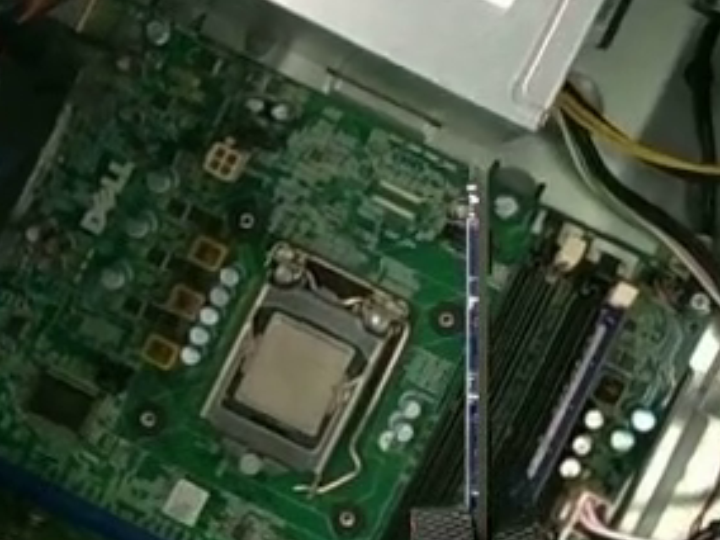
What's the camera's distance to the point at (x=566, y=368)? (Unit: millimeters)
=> Looks like 334mm.
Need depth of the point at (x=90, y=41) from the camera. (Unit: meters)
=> Somewhere near 0.323m.
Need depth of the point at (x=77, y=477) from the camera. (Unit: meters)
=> I'd say 0.354m.
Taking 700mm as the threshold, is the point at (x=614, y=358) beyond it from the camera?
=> No
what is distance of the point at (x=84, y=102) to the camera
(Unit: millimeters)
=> Roughly 343mm.
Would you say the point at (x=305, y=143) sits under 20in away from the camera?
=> Yes
